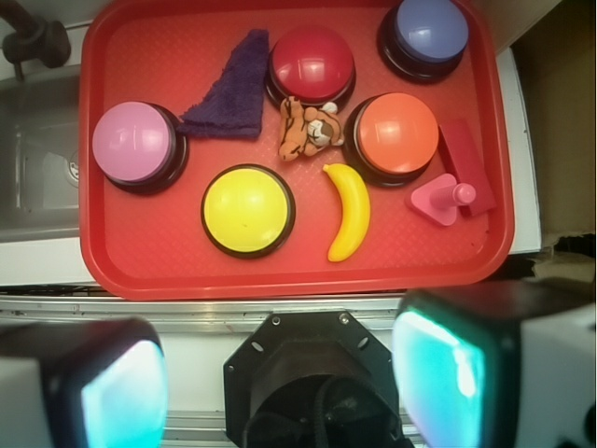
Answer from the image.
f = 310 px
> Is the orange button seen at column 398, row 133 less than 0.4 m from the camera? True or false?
True.
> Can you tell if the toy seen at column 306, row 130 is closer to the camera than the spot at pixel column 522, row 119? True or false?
True.
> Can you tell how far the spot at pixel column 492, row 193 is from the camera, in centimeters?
28.5 cm.
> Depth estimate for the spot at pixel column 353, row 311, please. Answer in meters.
0.277 m.
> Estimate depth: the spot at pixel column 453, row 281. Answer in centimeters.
27.7 cm.
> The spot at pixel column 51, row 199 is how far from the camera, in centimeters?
29.3 cm.
